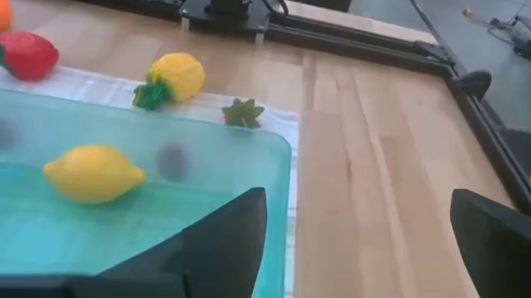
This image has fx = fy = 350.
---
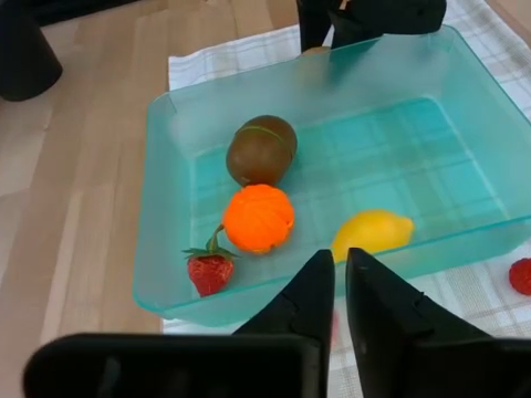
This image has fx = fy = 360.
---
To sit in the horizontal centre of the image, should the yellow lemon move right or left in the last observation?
left
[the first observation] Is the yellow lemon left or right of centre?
left
